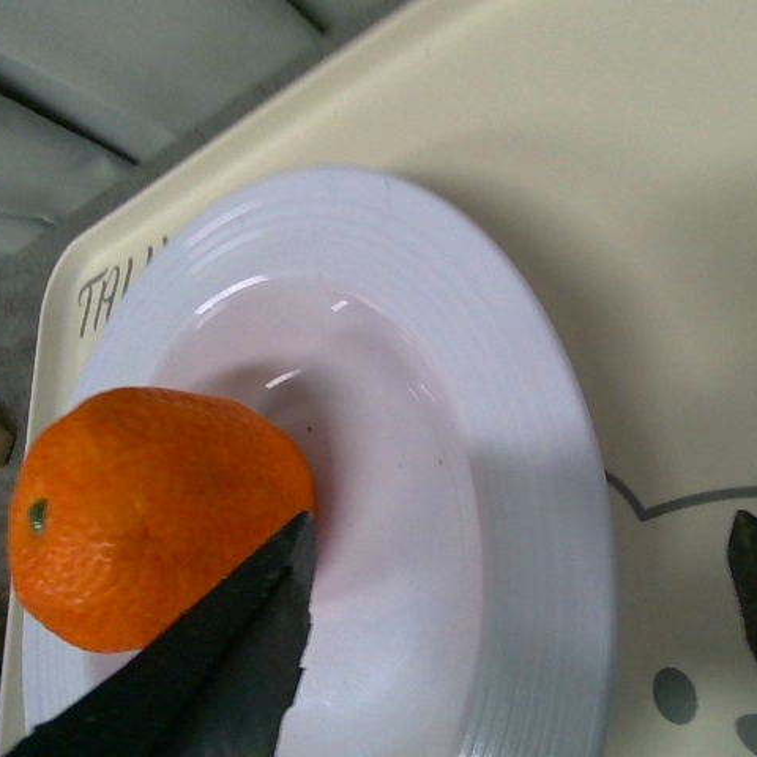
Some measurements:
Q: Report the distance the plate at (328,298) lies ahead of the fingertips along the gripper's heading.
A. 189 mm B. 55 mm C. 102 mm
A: C
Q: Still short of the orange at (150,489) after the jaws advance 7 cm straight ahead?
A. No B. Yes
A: A
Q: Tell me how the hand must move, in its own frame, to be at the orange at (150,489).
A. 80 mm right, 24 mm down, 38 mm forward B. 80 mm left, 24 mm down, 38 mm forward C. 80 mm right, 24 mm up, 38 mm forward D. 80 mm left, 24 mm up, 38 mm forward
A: B
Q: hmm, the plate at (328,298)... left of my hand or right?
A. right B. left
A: B
